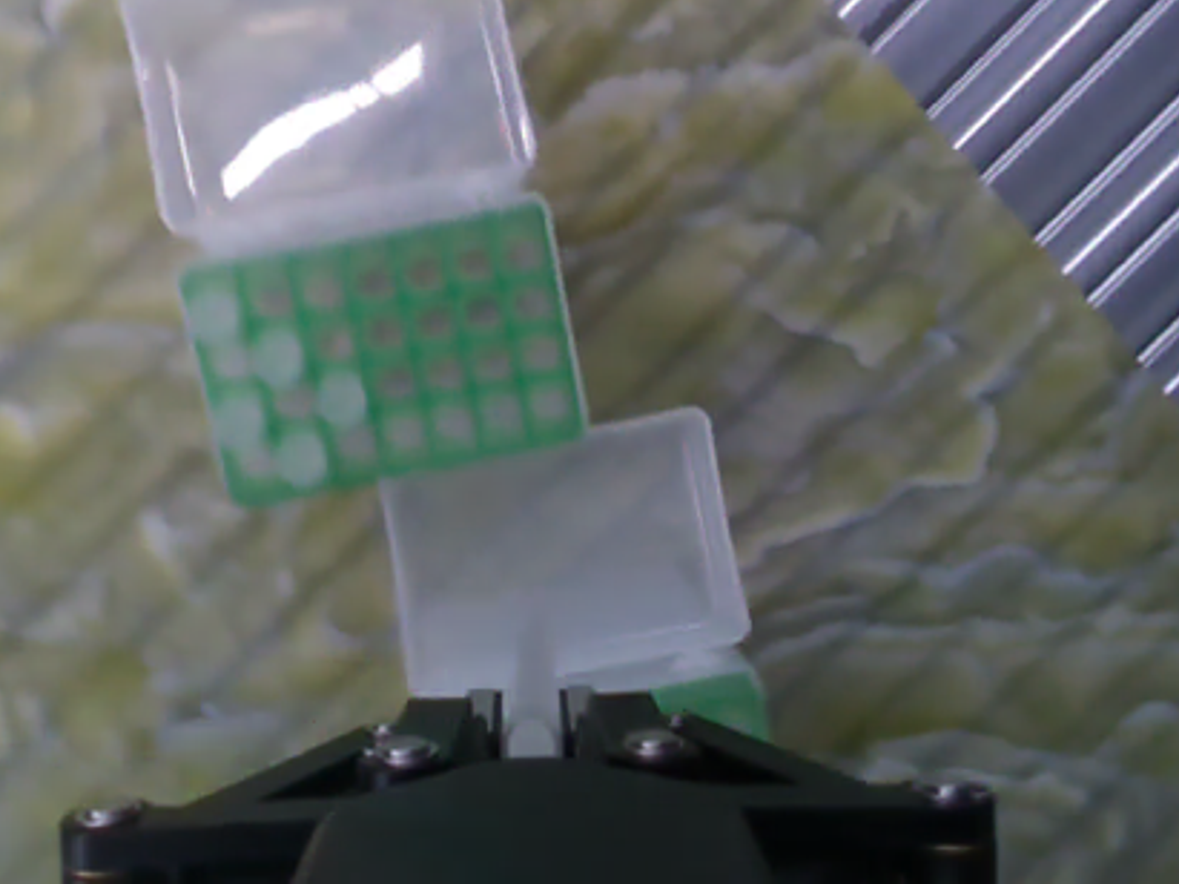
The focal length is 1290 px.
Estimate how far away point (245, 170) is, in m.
0.55
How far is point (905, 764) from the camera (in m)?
0.63
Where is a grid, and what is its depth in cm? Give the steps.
Position in the image: (382, 342)
Edge pixels: (206, 389), (566, 320)
Apparent size = sqrt((566 - 206)^2 + (389 - 320)^2) = 367 px
Physical size ≈ 12.1 cm
Depth = focal length * physical size / apparent size = 1290 * 12.1 / 367 = 42.5 cm
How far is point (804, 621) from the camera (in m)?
0.61
